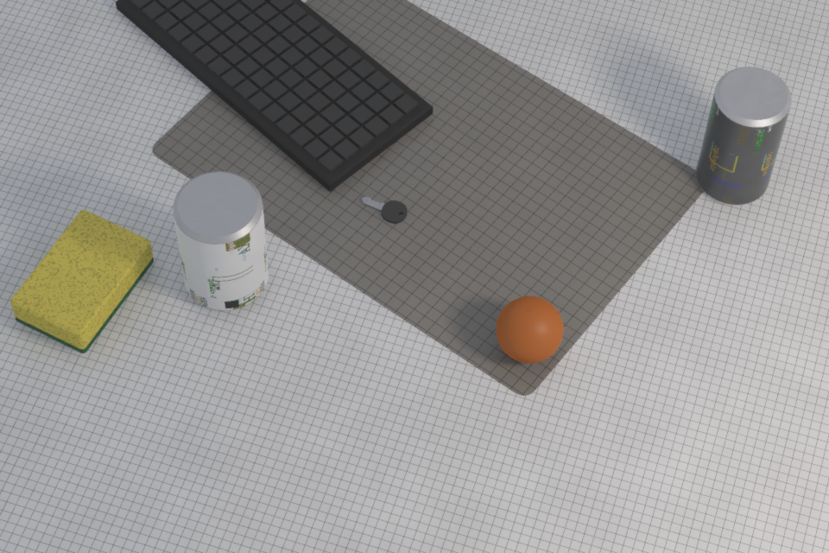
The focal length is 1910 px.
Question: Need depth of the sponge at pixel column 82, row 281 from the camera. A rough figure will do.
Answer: 1.6 m

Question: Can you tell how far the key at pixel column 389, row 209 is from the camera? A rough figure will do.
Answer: 1.7 m

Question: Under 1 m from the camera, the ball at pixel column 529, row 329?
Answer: nope

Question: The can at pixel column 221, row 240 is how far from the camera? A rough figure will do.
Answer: 1.6 m

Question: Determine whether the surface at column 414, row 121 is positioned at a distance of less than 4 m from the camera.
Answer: yep

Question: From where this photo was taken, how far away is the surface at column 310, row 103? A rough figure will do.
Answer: 1.8 m

